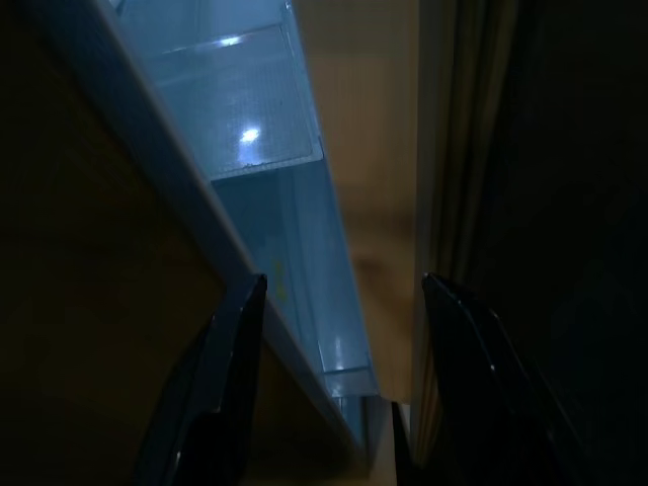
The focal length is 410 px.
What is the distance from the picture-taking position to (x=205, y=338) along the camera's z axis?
0.262 ft

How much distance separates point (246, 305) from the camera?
0.09 meters

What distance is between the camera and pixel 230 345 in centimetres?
7.9

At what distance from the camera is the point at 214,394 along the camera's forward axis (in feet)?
0.23

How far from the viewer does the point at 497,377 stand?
0.07m

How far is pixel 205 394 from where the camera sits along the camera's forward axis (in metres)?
0.07
